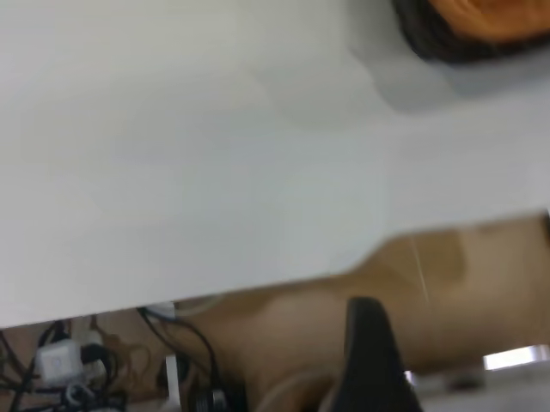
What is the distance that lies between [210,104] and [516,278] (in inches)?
41.36

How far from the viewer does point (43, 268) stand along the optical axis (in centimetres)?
42.2

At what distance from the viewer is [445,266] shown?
4.111 feet

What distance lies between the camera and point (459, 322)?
1241mm

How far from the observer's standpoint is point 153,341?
117.7 cm

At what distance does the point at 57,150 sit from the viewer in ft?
1.430

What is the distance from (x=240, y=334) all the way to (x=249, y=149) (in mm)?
823

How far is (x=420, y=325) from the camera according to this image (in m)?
1.233

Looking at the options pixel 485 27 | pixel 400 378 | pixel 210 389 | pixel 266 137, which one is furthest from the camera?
pixel 210 389

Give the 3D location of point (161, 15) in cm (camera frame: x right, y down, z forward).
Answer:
(-10.3, -17.1, 46.0)

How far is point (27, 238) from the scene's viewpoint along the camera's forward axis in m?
0.424

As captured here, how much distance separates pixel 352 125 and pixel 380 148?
0.101 feet

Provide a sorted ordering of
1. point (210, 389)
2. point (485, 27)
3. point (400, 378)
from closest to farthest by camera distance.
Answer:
point (400, 378) < point (485, 27) < point (210, 389)

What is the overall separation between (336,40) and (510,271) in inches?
38.62

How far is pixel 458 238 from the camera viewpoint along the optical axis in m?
1.261

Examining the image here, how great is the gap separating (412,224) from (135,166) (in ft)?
0.782

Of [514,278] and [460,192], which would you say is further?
[514,278]

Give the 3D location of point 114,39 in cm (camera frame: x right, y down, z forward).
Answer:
(-14.2, -14.8, 45.3)

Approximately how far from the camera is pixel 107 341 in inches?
46.09

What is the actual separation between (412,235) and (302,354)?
2.683ft

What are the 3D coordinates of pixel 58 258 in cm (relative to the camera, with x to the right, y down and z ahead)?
(-17.8, 3.7, 42.4)

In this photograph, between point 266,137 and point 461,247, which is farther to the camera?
point 461,247

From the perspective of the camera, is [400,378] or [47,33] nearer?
[400,378]
